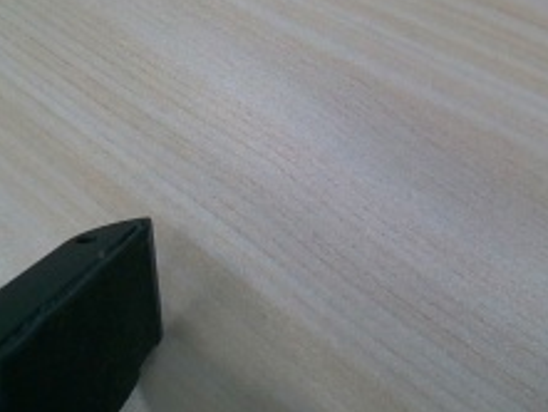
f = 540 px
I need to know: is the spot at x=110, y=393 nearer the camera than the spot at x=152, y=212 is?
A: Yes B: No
A
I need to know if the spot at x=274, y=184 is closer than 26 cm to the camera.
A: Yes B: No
A
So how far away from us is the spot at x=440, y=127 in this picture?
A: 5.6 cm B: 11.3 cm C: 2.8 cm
B
